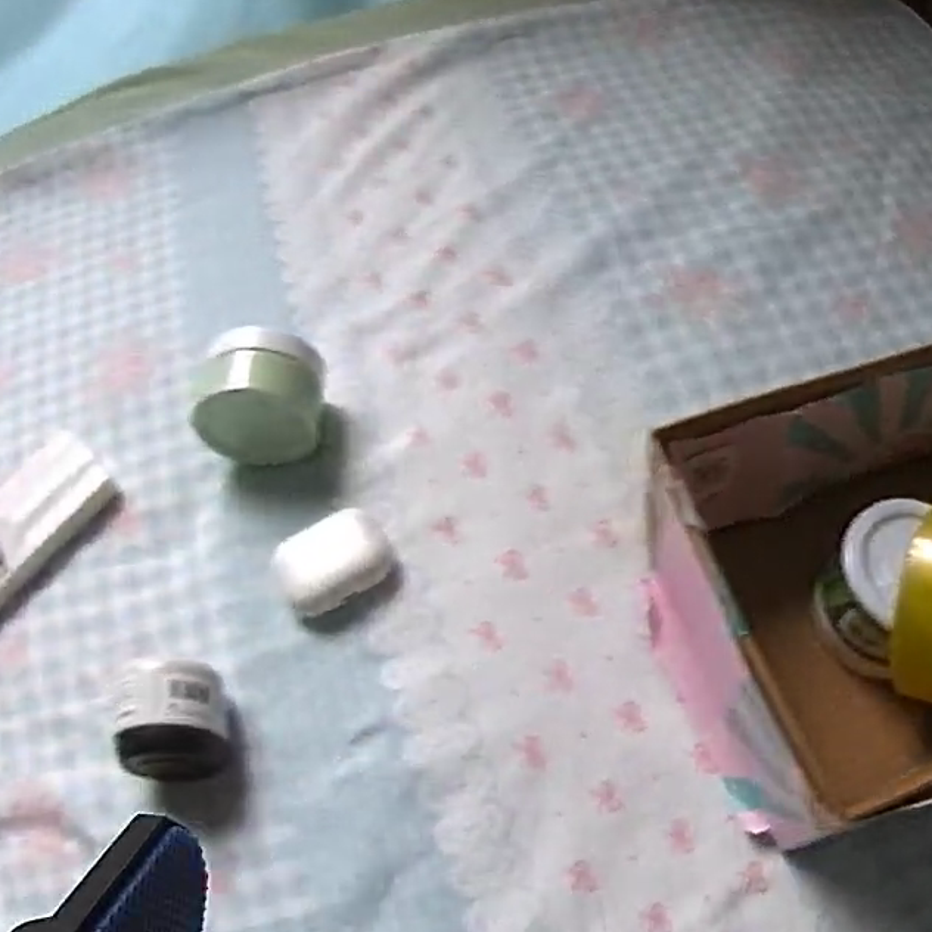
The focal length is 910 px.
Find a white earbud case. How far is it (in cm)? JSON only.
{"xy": [334, 564], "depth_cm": 43.4}
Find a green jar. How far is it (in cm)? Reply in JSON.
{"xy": [260, 398], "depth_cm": 42.8}
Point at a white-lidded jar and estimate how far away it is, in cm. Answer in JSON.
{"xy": [872, 553], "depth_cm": 39.0}
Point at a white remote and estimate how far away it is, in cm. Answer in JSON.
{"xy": [9, 553], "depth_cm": 43.2}
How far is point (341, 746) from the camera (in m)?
0.41
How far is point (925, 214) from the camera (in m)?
0.56
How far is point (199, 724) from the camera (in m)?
0.38
